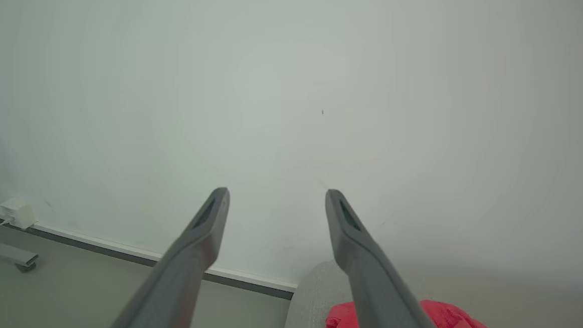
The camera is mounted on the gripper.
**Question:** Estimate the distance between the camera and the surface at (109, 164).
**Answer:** Around 0.645 meters.

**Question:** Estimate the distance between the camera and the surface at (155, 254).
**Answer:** Around 0.767 meters.

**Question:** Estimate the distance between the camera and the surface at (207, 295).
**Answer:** Around 0.743 meters.

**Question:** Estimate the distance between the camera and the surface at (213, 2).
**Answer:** Around 0.451 meters.

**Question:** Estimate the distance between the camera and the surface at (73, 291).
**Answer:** Around 0.683 meters.

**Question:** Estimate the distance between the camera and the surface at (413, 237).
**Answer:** Around 0.573 meters.

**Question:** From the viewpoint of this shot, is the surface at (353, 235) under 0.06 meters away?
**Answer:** Nope.

